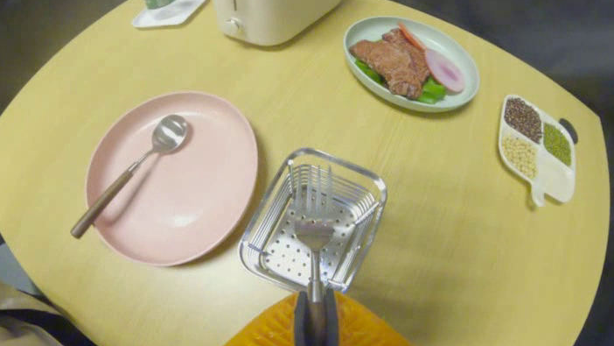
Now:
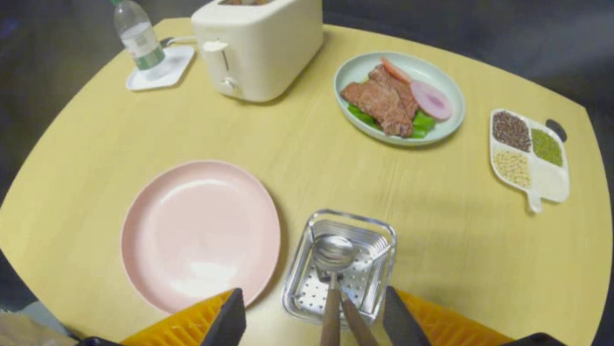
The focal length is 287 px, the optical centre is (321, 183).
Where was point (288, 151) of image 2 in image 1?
[283, 97]
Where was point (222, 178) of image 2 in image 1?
[207, 115]
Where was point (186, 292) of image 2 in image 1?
[143, 230]
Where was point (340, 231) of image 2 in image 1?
[323, 182]
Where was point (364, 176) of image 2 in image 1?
[359, 133]
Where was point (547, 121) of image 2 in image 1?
[561, 119]
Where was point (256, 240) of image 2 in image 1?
[229, 184]
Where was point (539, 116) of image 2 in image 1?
[553, 112]
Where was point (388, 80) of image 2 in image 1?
[403, 43]
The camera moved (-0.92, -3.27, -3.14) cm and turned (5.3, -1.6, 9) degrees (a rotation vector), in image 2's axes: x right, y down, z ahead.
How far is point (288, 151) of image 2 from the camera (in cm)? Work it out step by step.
Same point in image 1: (283, 97)
Lens distortion: too large to triangulate
Depth by eye ≈ 37.8 cm
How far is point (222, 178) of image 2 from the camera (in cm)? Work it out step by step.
Same point in image 1: (207, 115)
Lens distortion: too large to triangulate
Depth by eye ≈ 34.5 cm
